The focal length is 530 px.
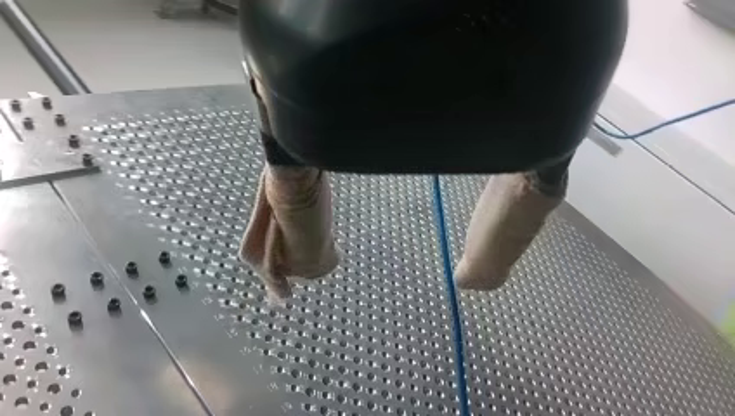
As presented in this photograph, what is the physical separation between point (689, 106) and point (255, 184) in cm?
99.7

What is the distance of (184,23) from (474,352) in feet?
6.75

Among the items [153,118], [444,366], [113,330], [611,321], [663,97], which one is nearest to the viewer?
[113,330]

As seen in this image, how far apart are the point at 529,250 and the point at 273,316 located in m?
0.41

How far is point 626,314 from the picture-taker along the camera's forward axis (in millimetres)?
734

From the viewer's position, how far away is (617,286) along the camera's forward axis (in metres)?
0.78

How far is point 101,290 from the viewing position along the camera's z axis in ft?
1.43

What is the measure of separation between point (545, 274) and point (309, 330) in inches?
14.85

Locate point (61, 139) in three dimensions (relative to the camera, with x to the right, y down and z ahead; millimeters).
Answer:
(-316, -86, 536)

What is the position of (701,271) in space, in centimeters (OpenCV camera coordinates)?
(72.8, 10.4, 117.4)

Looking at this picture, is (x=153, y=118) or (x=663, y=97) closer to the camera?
(x=153, y=118)

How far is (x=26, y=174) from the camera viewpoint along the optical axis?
1.590 feet

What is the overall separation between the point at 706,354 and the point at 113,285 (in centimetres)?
75.9

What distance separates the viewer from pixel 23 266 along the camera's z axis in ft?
1.39

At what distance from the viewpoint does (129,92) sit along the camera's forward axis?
64.1 centimetres

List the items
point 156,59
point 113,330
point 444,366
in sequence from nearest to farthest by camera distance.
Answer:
point 113,330, point 444,366, point 156,59

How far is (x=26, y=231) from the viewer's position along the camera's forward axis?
0.45 m

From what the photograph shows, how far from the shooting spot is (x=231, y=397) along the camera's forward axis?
41.4 centimetres

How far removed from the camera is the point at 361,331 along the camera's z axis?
0.52 meters

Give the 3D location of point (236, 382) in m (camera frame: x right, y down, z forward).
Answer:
(-0.110, 0.127, 0.426)

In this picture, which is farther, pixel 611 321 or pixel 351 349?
pixel 611 321

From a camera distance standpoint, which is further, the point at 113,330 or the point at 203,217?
the point at 203,217

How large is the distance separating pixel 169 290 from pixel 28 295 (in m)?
0.10
